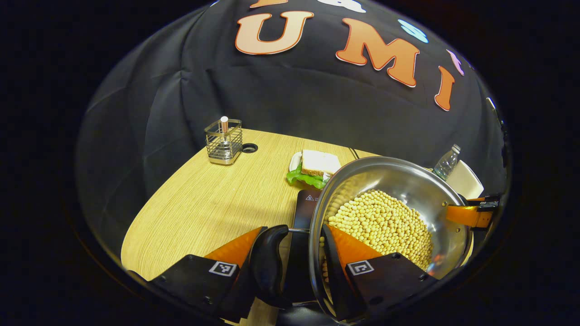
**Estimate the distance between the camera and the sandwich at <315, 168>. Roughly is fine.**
Its depth is about 330 mm.

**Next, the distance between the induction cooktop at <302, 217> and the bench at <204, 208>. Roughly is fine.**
roughly 188 mm

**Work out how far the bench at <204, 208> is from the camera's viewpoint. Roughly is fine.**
The camera is 234 mm from the bench at <204, 208>.

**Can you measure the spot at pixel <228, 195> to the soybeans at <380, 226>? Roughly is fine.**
I get 283 mm.

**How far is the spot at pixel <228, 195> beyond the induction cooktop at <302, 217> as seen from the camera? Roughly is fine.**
Around 72 mm, I think.

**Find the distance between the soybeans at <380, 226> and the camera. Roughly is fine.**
Roughly 158 mm.

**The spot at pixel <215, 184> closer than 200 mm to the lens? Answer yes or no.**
No

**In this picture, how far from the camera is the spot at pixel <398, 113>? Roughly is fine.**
The depth is 480 mm.

